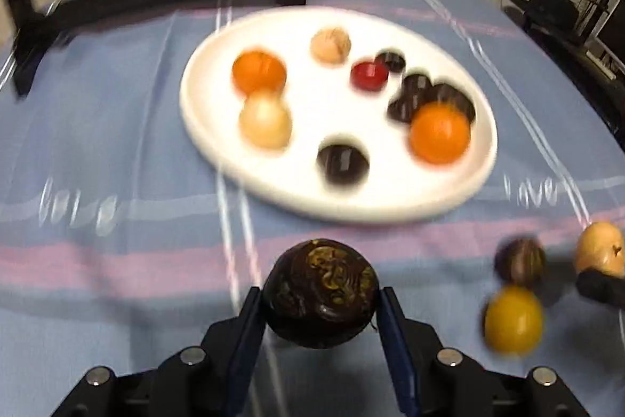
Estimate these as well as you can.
Would the dark fruit at pixel <320, 299> make it through a 7 cm-wide passage? Reply YES or NO. YES
Depth estimate for the dark fruit at pixel <320, 299>, please. A rough figure will do. Reply in plain English. 11 cm, roughly.
